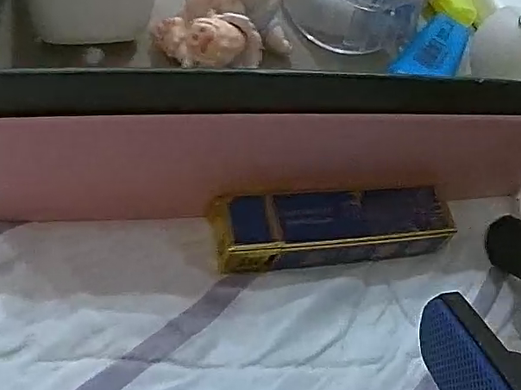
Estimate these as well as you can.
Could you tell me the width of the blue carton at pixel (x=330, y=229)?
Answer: That'd be about 2.3 cm.
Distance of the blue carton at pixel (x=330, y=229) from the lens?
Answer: Its depth is about 15.4 cm.
